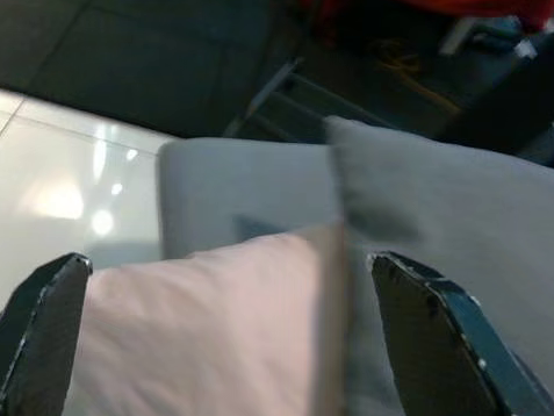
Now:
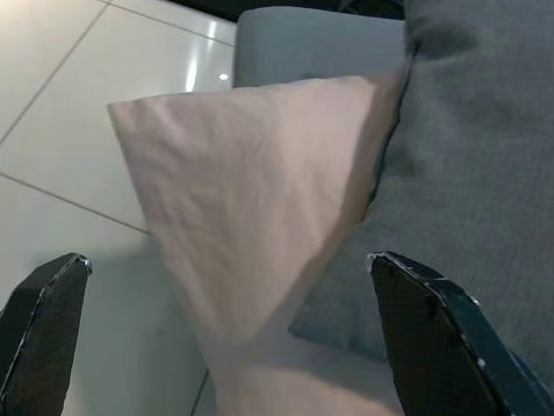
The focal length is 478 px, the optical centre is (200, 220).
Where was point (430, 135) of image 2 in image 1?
hidden
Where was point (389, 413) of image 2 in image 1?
out of view
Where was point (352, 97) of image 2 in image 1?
[297, 268]
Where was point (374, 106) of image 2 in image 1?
[321, 281]
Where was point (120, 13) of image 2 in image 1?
[25, 125]
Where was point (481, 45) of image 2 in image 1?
[423, 237]
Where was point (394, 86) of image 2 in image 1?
[337, 256]
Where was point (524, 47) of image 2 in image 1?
[464, 239]
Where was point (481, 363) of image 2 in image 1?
on the gripper
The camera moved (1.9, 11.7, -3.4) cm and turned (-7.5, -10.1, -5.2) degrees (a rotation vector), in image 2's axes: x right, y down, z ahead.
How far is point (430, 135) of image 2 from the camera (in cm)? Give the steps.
Match in image 1: hidden, so can't triangulate
Depth ≈ 33.3 cm
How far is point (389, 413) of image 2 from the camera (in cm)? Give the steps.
Match in image 1: out of view, so can't triangulate
Depth ≈ 33.6 cm
